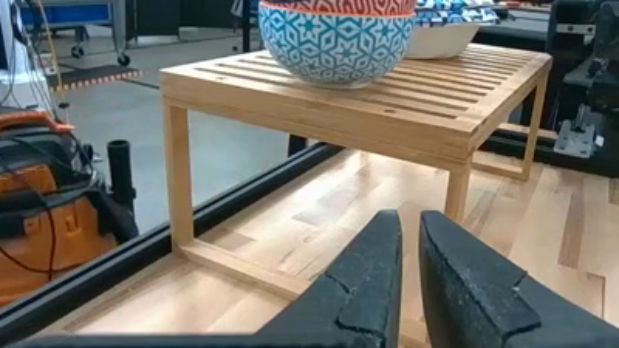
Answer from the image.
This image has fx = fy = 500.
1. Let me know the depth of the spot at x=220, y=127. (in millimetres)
I'd estimate 3277 millimetres.
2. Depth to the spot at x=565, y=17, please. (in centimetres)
About 51.7 centimetres from the camera.
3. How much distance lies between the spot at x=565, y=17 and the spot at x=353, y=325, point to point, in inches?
About 22.4 inches, straight-line.
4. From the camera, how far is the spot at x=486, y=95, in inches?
Close to 14.4 inches.
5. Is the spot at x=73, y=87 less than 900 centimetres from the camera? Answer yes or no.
Yes
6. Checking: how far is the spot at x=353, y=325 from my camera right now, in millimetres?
Around 61 millimetres.
